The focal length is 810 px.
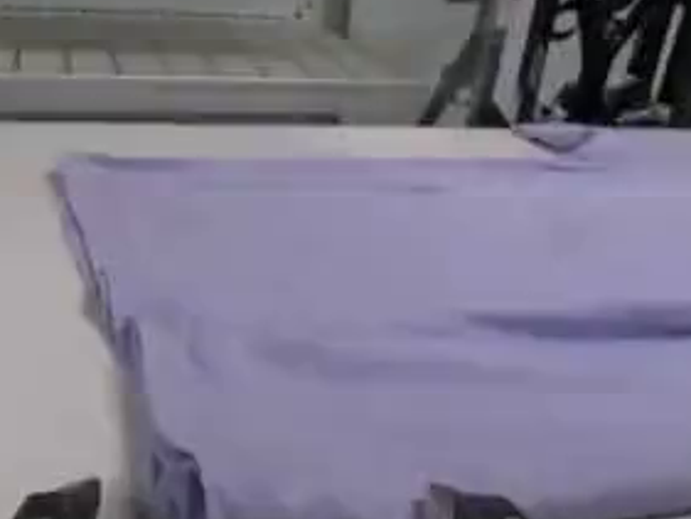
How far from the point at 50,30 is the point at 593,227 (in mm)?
860

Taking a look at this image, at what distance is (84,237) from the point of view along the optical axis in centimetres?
36.3

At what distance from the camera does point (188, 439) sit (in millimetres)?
240

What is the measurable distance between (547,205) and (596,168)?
9.3 cm

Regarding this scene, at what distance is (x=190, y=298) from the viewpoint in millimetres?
324

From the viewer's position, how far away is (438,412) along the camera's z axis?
0.920 feet

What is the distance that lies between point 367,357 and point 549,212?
0.208m

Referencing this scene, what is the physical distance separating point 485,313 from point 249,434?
0.140 metres

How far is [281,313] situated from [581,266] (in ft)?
0.535

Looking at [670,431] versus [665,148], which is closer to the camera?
[670,431]

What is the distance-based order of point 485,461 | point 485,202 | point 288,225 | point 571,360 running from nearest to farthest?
point 485,461, point 571,360, point 288,225, point 485,202

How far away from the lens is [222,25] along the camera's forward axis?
122.9 centimetres

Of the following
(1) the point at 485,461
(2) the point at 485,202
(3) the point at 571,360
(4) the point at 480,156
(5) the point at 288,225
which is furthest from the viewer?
(4) the point at 480,156

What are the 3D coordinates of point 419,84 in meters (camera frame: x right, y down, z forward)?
(0.084, -0.207, 1.010)

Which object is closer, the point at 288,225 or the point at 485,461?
the point at 485,461

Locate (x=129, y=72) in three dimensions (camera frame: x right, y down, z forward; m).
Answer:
(-0.253, -0.218, 0.933)

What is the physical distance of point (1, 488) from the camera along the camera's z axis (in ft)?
0.689

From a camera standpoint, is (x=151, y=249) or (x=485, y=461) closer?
(x=485, y=461)

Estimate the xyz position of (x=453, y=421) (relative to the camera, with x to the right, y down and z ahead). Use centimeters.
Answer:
(3.5, 5.4, 27.5)

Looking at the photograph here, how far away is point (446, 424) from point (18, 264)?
0.619 feet

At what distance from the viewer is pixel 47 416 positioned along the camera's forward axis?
242 millimetres

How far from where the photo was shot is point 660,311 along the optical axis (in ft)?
1.224

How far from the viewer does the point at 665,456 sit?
275 mm
